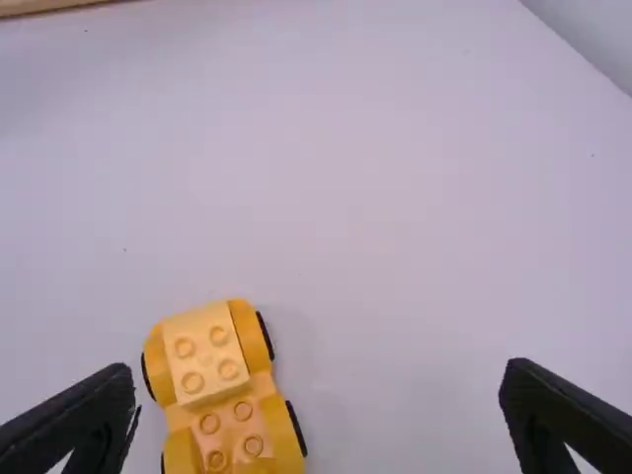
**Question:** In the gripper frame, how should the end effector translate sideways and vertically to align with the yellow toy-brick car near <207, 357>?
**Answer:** 5.0 centimeters left, then 5.0 centimeters down

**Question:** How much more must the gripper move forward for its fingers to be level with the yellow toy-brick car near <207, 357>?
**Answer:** 6.2 centimeters

